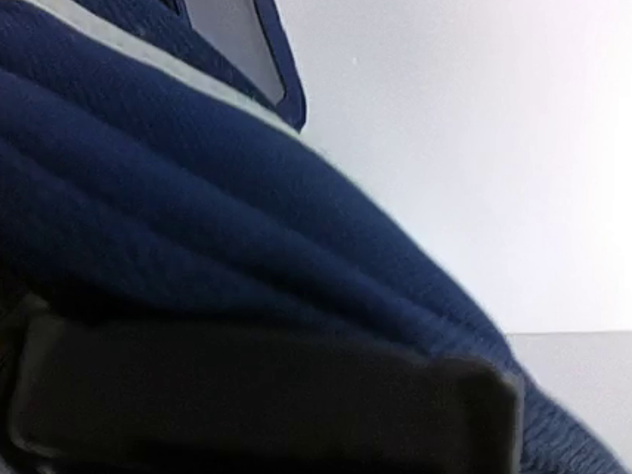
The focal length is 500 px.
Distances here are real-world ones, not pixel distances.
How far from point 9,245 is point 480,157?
1.764 ft

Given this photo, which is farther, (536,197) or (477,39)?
(536,197)

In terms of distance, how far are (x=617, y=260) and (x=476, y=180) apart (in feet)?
0.826

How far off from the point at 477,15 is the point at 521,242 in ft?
1.075

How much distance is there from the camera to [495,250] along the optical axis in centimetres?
65.9

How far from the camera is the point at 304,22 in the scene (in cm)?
45.7

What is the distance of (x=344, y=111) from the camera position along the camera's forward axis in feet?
1.756

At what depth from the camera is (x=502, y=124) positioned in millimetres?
501

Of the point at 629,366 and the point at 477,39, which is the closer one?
the point at 477,39

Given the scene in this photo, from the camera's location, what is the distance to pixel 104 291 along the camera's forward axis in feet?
0.222

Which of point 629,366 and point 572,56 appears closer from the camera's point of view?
point 572,56

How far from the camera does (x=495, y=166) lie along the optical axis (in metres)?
0.549

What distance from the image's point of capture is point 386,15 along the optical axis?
17.16 inches

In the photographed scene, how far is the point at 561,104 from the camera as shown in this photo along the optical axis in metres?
0.462

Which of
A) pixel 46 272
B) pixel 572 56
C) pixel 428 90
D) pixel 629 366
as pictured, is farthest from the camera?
pixel 629 366

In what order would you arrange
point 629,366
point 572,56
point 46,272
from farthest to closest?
point 629,366, point 572,56, point 46,272

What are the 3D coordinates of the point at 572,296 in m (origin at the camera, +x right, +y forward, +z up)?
(0.392, 0.697, -0.085)

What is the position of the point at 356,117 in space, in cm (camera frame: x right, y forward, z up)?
(4.5, 53.9, 13.0)

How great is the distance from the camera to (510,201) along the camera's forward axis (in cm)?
58.4

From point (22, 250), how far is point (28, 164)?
13 mm

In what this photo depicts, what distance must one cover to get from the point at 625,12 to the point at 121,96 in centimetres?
46.4

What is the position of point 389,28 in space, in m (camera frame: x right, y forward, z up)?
(0.071, 0.447, 0.196)

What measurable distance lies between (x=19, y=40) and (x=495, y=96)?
479mm
